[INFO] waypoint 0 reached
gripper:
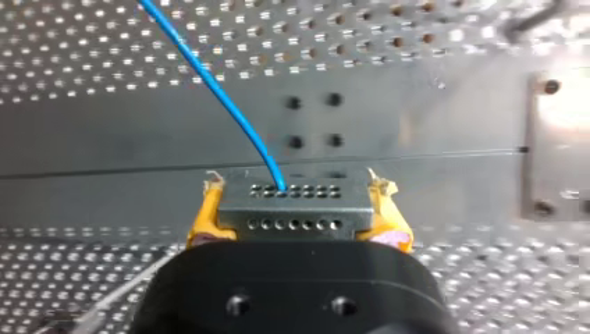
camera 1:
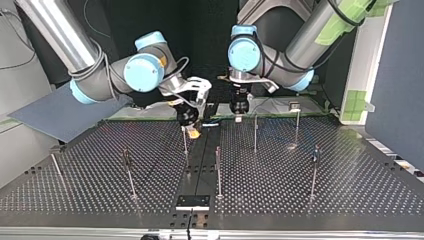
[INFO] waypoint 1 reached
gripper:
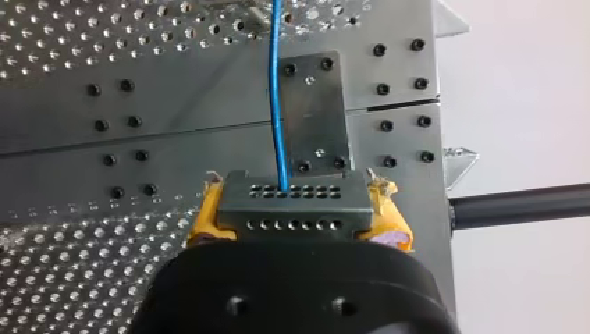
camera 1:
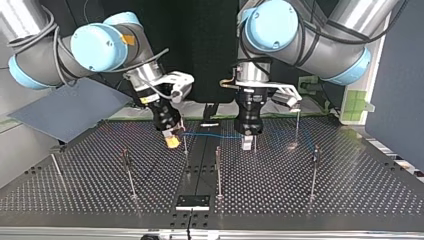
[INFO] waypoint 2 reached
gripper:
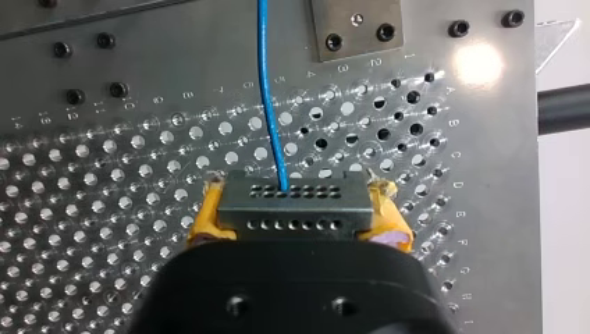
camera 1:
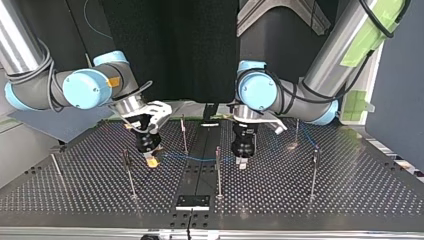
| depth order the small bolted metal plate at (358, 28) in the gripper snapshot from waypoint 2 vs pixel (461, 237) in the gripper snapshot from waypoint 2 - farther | pixel (461, 237) in the gripper snapshot from waypoint 2 |
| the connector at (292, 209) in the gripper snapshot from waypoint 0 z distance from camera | 11 cm |
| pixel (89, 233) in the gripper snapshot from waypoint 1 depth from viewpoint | 39 cm |
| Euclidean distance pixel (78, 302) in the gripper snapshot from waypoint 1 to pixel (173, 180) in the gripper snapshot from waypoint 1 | 15 cm |
